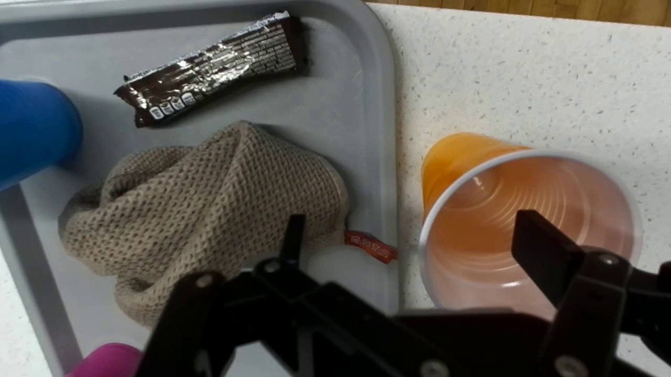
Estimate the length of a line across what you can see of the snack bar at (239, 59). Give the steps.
Physical span ≈ 12.1 cm
Edges: (128, 104), (302, 35)
Span in the image = sqrt((302 - 128)^2 + (104 - 35)^2) = 187 px
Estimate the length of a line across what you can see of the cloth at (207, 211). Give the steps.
Physical span ≈ 16.1 cm
Edges: (86, 266), (326, 158)
Span in the image = sqrt((326 - 86)^2 + (266 - 158)^2) = 263 px
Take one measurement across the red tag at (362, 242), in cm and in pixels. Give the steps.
Physical span ≈ 4.4 cm
Edges: (344, 233), (395, 258)
Span in the image = sqrt((395 - 344)^2 + (258 - 233)^2) = 57 px
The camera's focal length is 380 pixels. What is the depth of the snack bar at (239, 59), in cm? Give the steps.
Distance = focal length * physical span / span in the image = 380 * 12.1 / 187 = 24.6 cm
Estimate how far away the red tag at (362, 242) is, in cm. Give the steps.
Distance = focal length * physical span / span in the image = 380 * 4.4 / 57 = 29.3 cm
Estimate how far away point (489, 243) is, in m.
0.240
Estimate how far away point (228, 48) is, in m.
0.227
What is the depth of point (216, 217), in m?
0.205
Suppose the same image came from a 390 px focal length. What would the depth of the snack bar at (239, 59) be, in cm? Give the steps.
Distance = focal length * physical span / span in the image = 390 * 12.1 / 187 = 25.2 cm
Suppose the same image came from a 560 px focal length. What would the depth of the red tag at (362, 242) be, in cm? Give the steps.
Distance = focal length * physical span / span in the image = 560 * 4.4 / 57 = 43.2 cm
